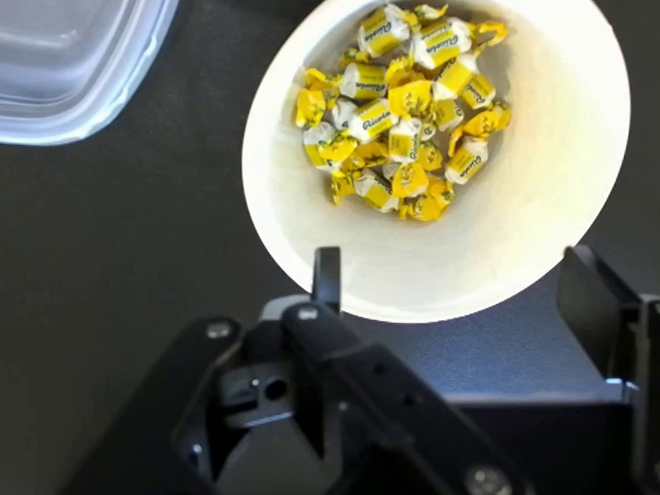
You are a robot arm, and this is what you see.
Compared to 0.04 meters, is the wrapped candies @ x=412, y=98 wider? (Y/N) Y
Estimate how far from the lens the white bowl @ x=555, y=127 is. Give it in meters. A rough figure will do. It's about 0.26 meters away.
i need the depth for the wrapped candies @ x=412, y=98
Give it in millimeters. Looks like 253 millimeters.
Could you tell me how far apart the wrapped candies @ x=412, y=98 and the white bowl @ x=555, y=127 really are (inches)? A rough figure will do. Straight line: 3 inches.
